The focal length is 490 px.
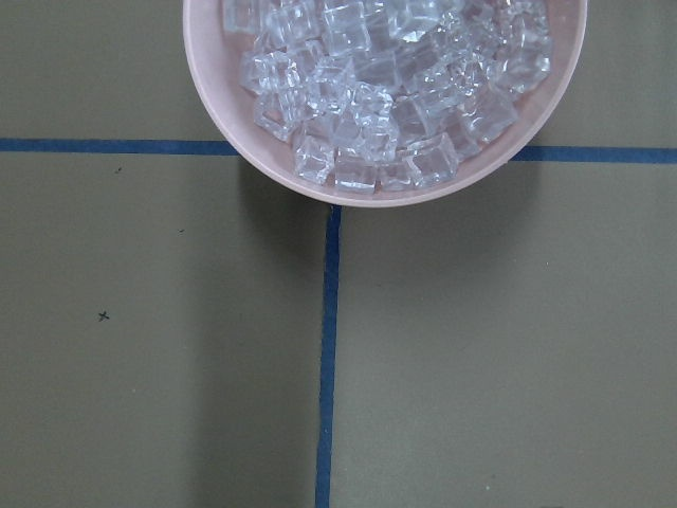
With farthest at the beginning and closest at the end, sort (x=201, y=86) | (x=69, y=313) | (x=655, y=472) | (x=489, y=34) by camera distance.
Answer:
(x=69, y=313)
(x=655, y=472)
(x=489, y=34)
(x=201, y=86)

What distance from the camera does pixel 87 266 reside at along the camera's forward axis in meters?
0.361

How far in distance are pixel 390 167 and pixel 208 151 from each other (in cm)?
14.4

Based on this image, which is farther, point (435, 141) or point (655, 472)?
point (655, 472)

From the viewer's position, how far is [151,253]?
0.357 meters

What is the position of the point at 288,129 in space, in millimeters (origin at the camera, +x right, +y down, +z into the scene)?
(-31, -74, 293)

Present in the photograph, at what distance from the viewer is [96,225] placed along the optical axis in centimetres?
36.1

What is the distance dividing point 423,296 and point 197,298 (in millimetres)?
162

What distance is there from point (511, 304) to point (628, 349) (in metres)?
0.083

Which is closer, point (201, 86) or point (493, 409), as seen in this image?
point (201, 86)

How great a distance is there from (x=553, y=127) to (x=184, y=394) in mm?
319

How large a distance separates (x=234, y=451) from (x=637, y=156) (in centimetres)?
34.5

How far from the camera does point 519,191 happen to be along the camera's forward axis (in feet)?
1.095

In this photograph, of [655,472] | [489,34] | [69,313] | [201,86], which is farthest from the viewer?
[69,313]

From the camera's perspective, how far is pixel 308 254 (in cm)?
34.6

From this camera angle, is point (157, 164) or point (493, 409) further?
point (157, 164)

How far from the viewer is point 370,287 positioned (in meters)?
0.342

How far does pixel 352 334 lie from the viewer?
343 millimetres

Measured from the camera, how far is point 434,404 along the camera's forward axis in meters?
0.338

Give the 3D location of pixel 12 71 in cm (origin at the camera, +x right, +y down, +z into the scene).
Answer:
(-24.8, -13.7, 36.8)

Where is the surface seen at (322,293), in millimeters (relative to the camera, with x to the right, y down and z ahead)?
(-13, 29, 345)

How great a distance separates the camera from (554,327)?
33.2 centimetres

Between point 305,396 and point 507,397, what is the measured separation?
0.139 m
